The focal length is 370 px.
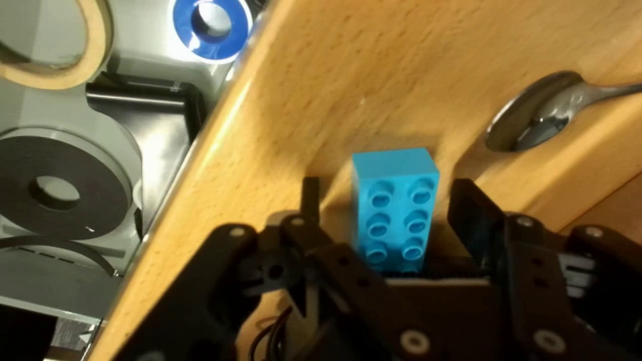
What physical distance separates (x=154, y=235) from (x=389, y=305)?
5.50 inches

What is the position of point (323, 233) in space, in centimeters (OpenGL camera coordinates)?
(0.0, -1.7, -11.7)

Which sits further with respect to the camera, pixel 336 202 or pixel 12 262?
pixel 12 262

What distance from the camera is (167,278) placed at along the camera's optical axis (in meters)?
0.193

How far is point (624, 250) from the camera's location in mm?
106

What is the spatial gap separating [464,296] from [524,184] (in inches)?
4.41

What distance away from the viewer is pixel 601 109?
0.512 ft

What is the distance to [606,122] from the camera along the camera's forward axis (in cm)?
16.1

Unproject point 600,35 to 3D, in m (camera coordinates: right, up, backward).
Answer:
(0.103, 0.054, -0.136)

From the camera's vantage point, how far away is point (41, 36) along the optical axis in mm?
249

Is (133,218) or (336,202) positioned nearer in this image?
(336,202)

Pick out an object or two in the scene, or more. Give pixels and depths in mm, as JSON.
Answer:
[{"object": "spoon", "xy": [542, 113], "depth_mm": 141}, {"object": "brick", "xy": [395, 216], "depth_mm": 151}]

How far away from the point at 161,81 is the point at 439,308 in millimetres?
250

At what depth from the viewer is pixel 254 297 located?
0.387 ft

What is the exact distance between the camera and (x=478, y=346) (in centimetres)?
7.6

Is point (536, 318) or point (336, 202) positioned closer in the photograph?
point (536, 318)

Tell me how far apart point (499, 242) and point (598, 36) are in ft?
0.292

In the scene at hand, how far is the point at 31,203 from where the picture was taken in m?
0.324
